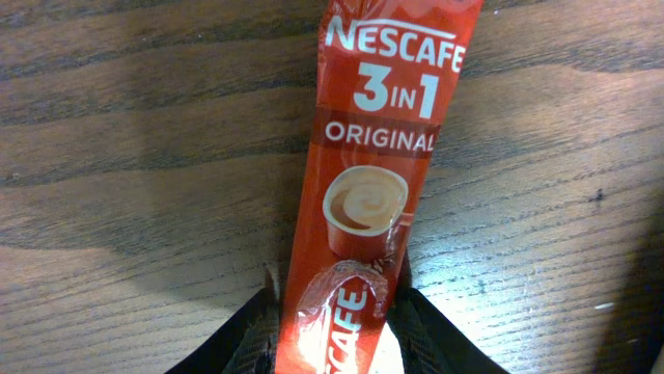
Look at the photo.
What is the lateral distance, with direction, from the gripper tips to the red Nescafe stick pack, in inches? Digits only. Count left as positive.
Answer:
-0.5
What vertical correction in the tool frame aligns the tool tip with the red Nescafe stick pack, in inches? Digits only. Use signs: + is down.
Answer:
-2.7
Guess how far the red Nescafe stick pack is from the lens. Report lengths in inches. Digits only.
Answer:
2.5
